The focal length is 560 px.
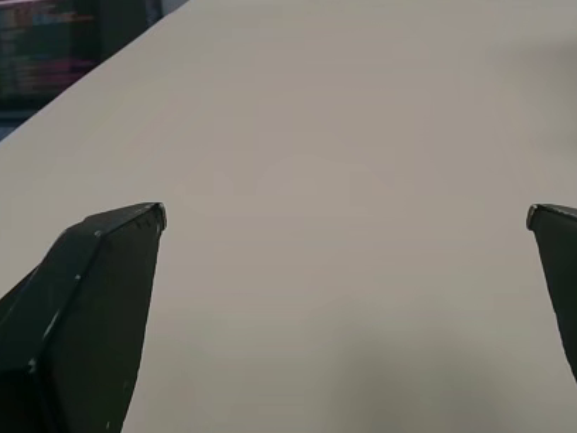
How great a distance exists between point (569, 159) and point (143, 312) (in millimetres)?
201

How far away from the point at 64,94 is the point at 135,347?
37.8 centimetres

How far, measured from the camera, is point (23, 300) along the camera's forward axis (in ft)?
0.22

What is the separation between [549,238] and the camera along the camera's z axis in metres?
0.10

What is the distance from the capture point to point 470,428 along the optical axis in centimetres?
13.3

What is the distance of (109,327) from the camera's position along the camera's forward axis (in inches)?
3.01

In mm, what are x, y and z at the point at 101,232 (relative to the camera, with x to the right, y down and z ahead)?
(-25, 2, 77)

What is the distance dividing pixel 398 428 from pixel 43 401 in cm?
10.1

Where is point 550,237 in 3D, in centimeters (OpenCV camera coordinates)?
(4.6, 0.4, 9.7)

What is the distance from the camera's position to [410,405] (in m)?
0.14

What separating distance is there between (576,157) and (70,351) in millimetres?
223

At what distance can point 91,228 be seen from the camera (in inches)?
3.14

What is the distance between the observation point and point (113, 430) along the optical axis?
0.08 metres

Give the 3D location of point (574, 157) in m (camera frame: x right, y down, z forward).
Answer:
(0.121, -0.025, 0.230)

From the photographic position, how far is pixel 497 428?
130 millimetres

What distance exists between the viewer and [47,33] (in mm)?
764
